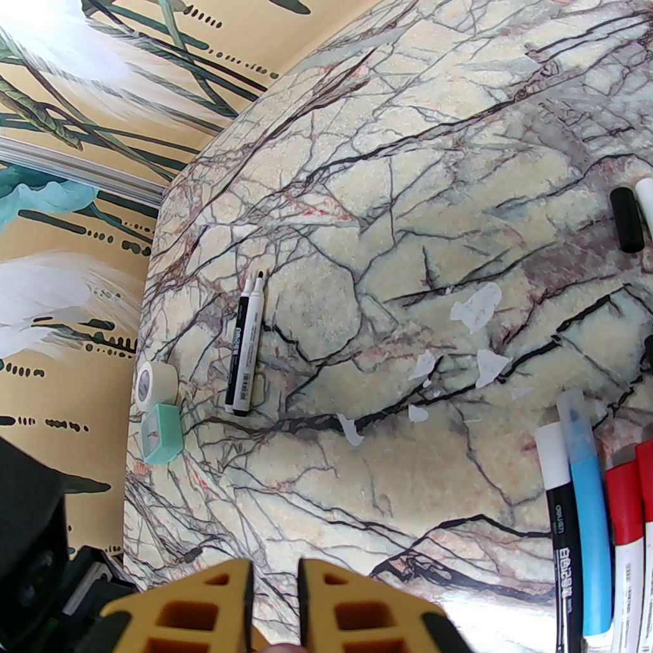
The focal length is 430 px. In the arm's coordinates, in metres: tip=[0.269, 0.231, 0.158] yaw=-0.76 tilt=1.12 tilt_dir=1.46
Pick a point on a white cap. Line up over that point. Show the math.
White cap: pixel (553, 456)
Where the gripper would land: (526, 483)
Offset right in the picture ≈ 0.020 m
Offset up in the picture ≈ 0.012 m
Picture right, in the arm's axes = (cos(yaw), sin(yaw)) = (cos(-0.76), sin(-0.76)) = (0.725, -0.689)
Picture up, in the arm's axes = (-sin(yaw), cos(yaw)) = (0.689, 0.725)
Move = offset right * picture right + offset up * picture up = 0.020 * (0.725, -0.689) + 0.012 * (0.689, 0.725) = (0.023, -0.005) m
Goal = tip + move = (0.269, 0.231) + (0.023, -0.005) = (0.292, 0.226) m
Length of the move = sqrt(0.023^2 + (-0.005)^2) = 0.024 m
Lined up already (within 0.02 m)? 0.024 >= 0.02, so no
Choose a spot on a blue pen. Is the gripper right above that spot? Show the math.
Blue pen: pixel (595, 547)
Where the gripper would land: (526, 483)
Offset right in the picture ≈ 0.044 m
Offset up in the picture ≈ -0.035 m
Picture right, in the arm's axes = (cos(yaw), sin(yaw)) = (cos(-0.76), sin(-0.76)) = (0.725, -0.689)
Picture up, in the arm's axes = (-sin(yaw), cos(yaw)) = (0.689, 0.725)
Move = offset right * picture right + offset up * picture up = 0.044 * (0.725, -0.689) + (-0.035) * (0.689, 0.725) = (0.008, -0.056) m
Goal = tip + move = (0.269, 0.231) + (0.008, -0.056) = (0.277, 0.175) m
Length of the move = sqrt(0.008^2 + (-0.056)^2) = 0.057 m
Lined up (within 0.02 m)? 0.057 >= 0.02, so no
